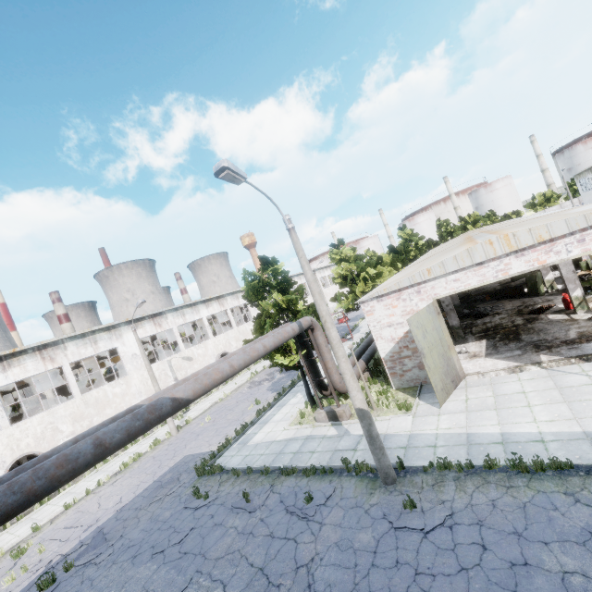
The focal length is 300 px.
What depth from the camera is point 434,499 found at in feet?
26.3

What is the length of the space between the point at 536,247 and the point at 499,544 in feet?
34.1

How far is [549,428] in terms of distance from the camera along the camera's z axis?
894 cm

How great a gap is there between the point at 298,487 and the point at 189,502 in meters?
5.24

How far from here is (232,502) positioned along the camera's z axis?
11.0 m

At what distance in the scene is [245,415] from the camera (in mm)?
20469

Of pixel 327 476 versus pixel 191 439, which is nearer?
pixel 327 476

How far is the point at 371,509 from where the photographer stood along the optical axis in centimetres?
856

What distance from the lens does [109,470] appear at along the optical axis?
2038 centimetres

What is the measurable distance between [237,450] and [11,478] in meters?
11.4

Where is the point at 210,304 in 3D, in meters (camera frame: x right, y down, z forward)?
(-10.22, 1.05, 35.34)

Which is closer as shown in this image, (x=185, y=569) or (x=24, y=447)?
(x=185, y=569)

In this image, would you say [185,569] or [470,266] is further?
[470,266]

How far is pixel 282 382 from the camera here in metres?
25.2

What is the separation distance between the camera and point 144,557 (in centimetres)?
1029

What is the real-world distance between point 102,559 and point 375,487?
10.5 m

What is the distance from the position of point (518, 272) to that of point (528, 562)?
9965 millimetres

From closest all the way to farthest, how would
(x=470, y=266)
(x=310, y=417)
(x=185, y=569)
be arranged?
1. (x=185, y=569)
2. (x=470, y=266)
3. (x=310, y=417)

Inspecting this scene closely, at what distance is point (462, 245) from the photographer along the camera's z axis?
16641 mm

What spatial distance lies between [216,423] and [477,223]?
3174 inches

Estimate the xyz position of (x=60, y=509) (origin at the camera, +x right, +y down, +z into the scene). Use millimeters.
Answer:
(-13620, 12335, 17125)

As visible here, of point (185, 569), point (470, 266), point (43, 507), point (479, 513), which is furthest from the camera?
point (43, 507)

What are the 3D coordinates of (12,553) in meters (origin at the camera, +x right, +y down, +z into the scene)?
(-13.57, 12.33, 14.17)
